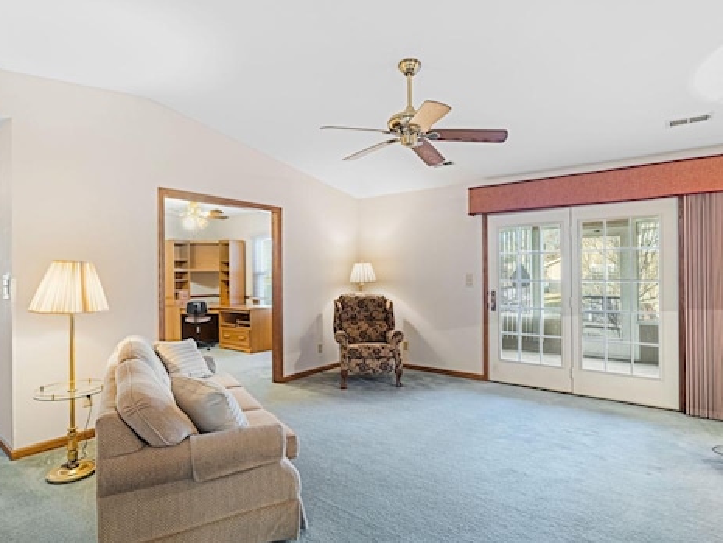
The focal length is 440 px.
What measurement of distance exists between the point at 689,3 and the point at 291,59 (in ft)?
7.81

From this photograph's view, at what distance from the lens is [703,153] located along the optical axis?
13.5 ft

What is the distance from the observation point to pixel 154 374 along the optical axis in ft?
8.26

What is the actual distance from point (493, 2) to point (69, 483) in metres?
3.90

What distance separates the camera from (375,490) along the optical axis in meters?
2.75

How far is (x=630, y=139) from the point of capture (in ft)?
13.4

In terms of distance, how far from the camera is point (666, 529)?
93.5 inches

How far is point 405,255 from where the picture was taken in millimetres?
6166

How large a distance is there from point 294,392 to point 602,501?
3171mm

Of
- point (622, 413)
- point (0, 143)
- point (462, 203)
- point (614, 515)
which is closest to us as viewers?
point (614, 515)

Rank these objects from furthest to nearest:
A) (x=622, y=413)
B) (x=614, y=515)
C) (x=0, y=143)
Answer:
1. (x=622, y=413)
2. (x=0, y=143)
3. (x=614, y=515)

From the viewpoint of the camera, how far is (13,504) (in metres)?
2.55

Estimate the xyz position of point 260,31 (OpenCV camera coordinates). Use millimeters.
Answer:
(-660, -1554, 2821)

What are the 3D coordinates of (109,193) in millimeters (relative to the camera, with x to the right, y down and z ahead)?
(-2173, -670, 3717)

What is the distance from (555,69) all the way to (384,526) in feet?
10.2

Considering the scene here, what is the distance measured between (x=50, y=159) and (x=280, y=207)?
248cm

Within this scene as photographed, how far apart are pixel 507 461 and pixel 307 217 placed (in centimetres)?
376

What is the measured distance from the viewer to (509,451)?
3343 mm

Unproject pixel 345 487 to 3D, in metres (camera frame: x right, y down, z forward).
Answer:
(-0.10, 1.37, 2.79)

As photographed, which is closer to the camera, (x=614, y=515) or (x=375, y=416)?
(x=614, y=515)

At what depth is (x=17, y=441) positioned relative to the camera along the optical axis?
320cm

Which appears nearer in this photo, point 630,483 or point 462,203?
point 630,483

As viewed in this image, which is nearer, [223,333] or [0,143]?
[0,143]
